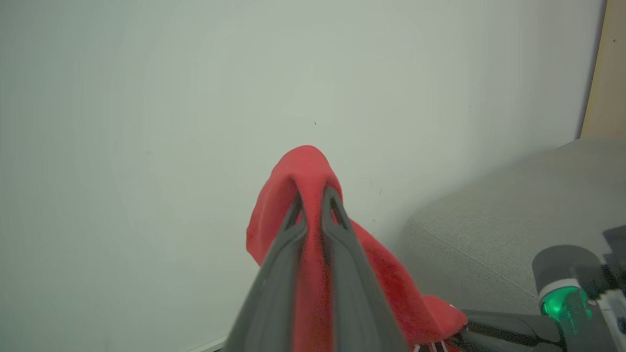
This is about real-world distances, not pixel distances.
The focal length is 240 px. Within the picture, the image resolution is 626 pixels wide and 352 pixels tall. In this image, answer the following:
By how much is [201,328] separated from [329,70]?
74.3cm

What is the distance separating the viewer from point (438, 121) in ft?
2.432

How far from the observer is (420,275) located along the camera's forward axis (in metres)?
0.573

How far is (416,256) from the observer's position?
1.916 feet

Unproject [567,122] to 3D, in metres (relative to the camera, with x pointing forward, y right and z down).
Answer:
(1.087, 1.232, -0.306)

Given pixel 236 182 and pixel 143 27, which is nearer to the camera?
pixel 143 27

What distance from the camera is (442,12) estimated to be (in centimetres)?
62.3

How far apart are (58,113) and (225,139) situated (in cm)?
28.5

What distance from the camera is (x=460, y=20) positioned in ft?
2.140

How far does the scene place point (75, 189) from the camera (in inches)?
16.79

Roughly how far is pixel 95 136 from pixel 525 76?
4.277 feet

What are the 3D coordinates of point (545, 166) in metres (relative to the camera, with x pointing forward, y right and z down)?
(0.727, 0.741, -0.058)

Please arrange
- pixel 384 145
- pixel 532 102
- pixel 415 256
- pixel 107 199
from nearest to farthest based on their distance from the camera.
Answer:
pixel 107 199
pixel 415 256
pixel 384 145
pixel 532 102

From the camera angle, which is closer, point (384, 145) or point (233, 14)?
point (233, 14)

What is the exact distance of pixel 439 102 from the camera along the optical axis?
2.362 feet

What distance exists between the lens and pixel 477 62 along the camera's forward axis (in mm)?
726

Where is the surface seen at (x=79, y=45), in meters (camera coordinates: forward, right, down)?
(0.369, -0.394, -0.235)

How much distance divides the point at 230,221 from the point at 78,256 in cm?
30.7

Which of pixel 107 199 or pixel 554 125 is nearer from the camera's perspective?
pixel 107 199

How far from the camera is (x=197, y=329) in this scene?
61.3 centimetres

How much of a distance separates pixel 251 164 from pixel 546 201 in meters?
0.720

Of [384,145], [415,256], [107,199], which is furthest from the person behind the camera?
[384,145]

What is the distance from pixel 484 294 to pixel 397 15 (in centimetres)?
66.3
